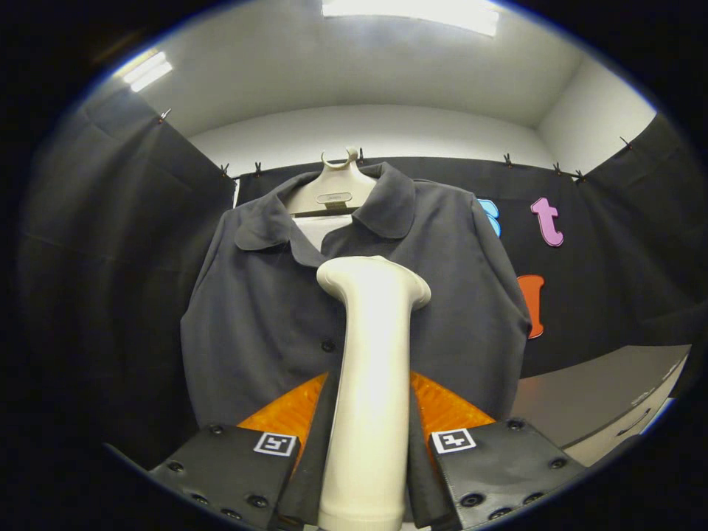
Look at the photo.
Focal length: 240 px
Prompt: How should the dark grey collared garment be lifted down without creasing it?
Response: Lift it by its hanger

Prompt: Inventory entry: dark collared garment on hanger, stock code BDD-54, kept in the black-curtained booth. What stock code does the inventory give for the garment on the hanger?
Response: The garment's stock code is BDD-54.

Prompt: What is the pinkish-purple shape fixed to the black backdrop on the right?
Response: A letter t

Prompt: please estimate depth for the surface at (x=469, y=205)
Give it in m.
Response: 0.320 m

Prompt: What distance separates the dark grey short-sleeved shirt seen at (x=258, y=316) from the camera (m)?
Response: 0.284 m

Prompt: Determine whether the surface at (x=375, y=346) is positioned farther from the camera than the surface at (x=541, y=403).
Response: no

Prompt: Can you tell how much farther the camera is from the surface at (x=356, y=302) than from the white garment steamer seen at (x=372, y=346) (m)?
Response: 0.028 m

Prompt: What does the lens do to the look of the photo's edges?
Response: The wide fisheye view curves the scene and leaves the corners black.

